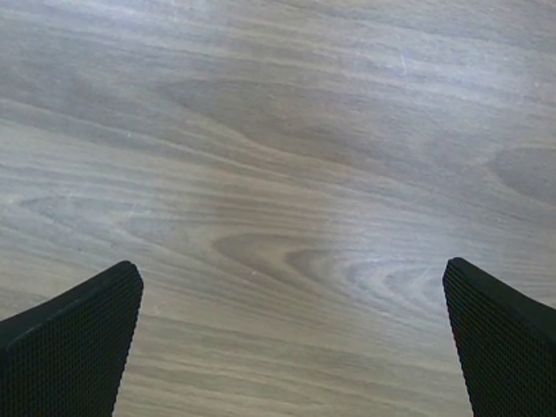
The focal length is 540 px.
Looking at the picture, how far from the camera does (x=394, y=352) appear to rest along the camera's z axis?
0.895 ft

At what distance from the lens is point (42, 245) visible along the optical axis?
25.7cm

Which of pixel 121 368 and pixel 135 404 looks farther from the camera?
pixel 135 404

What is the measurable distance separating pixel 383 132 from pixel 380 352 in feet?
0.370

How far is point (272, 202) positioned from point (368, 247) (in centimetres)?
5.2

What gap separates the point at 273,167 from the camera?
25.0cm

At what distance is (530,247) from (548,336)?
0.627 ft

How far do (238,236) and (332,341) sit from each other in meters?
0.072

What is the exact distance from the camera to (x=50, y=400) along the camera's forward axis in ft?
0.338

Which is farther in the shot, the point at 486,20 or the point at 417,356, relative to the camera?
the point at 417,356

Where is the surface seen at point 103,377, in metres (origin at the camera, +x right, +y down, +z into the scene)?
(-0.041, 0.039, 0.127)

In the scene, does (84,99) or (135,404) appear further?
(135,404)

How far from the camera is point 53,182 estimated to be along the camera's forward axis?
0.251 m

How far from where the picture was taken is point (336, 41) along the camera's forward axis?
0.238 m

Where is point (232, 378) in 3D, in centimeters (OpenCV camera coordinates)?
(-2.3, 8.7, 27.5)

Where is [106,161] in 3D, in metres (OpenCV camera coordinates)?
(-0.078, -0.021, 0.249)

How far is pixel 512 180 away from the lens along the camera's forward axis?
0.253 metres

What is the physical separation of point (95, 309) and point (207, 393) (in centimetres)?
17.0

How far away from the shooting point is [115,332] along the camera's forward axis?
0.135 metres

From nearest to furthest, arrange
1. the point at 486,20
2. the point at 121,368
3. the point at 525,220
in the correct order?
the point at 121,368
the point at 486,20
the point at 525,220

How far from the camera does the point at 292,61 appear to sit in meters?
0.239

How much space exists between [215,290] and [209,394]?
0.057 meters

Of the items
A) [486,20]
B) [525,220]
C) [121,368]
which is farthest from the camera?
[525,220]
